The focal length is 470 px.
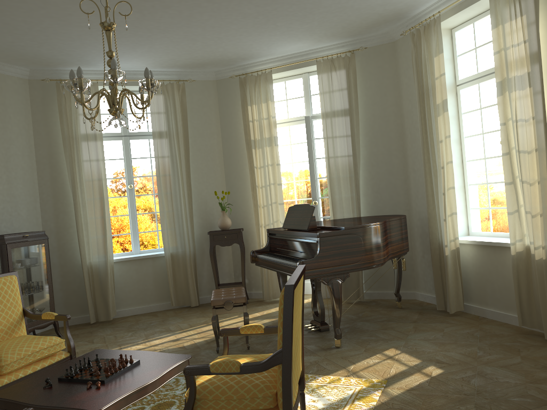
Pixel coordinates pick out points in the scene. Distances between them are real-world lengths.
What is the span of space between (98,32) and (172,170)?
89.1 inches

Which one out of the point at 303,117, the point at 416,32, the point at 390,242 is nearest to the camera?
the point at 390,242

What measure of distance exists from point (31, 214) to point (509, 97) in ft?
19.7

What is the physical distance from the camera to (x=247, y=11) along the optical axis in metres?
5.20

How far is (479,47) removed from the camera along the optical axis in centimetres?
542

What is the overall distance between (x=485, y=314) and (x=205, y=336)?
125 inches

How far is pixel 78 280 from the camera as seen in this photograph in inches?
266

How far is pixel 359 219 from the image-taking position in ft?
18.8

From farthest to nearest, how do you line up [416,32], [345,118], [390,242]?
[345,118] → [416,32] → [390,242]

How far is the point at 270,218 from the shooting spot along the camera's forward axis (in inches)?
278

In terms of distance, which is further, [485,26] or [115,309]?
[115,309]

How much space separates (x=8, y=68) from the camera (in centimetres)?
627

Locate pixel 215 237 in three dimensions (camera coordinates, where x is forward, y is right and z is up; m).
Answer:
(7.06, -0.86, -0.48)

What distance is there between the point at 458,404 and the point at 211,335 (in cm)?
304

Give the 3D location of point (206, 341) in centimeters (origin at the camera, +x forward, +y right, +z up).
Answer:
(531, -75, -153)

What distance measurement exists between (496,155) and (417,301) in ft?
7.07

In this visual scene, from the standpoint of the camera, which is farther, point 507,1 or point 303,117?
point 303,117

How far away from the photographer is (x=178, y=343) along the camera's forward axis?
5323mm

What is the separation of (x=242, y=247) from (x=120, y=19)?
137 inches

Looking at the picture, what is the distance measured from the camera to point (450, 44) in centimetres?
579

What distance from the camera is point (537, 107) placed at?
426 centimetres

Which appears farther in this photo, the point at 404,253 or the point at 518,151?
the point at 404,253

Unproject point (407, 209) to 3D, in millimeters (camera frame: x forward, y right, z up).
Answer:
(6409, 1810, -61)
